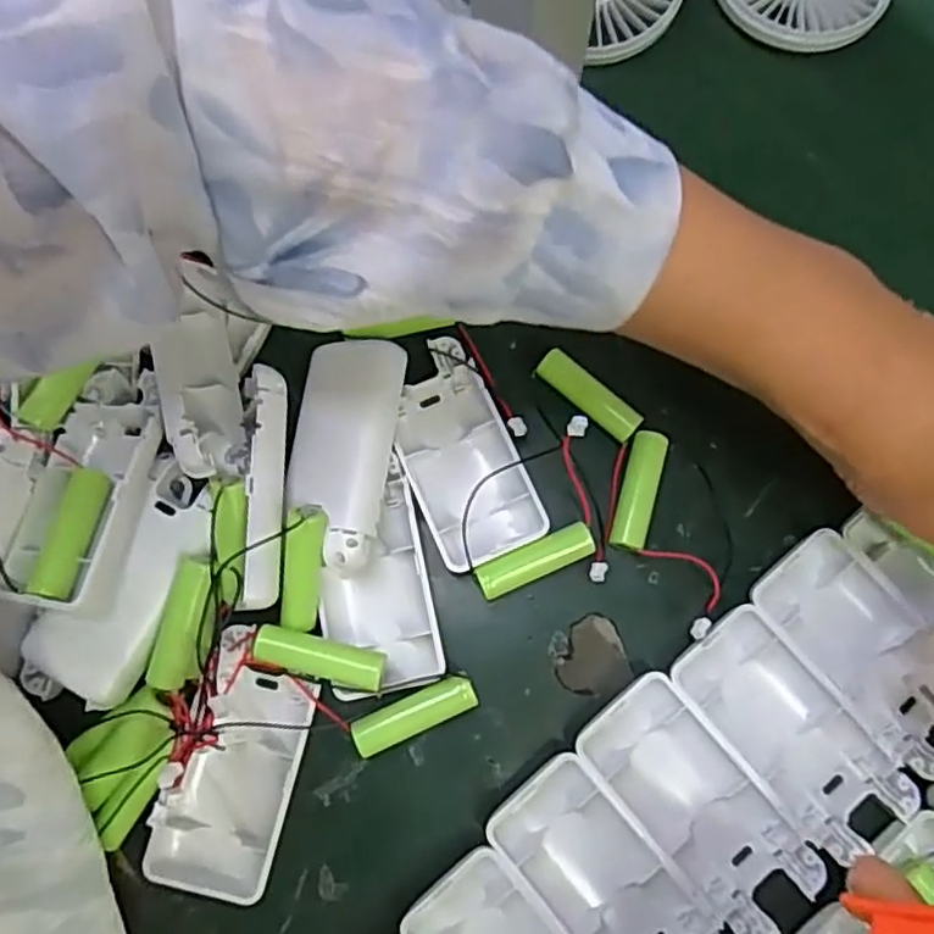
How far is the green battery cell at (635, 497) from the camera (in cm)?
31.8
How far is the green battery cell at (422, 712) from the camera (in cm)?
29.9
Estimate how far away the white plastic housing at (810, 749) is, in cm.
29.2
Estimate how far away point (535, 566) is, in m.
0.304
